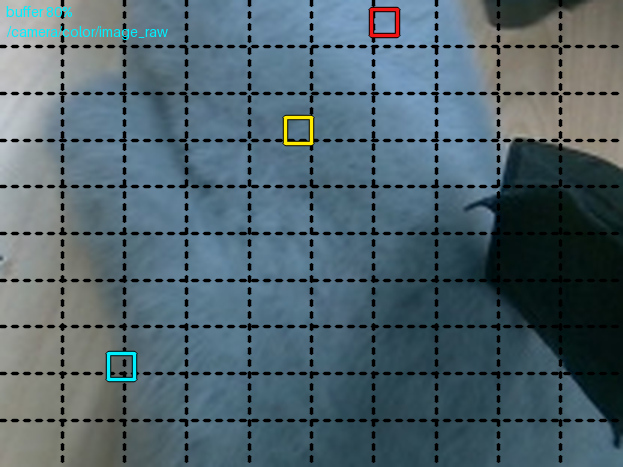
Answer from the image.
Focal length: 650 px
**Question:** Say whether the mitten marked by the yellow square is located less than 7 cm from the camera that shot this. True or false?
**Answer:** False

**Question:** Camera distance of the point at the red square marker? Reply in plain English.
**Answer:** It's 12.2 cm away.

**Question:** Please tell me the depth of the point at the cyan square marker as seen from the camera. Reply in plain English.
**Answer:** Close to 15.1 cm.

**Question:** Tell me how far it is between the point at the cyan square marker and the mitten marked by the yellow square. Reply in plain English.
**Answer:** Close to 7.5 cm.

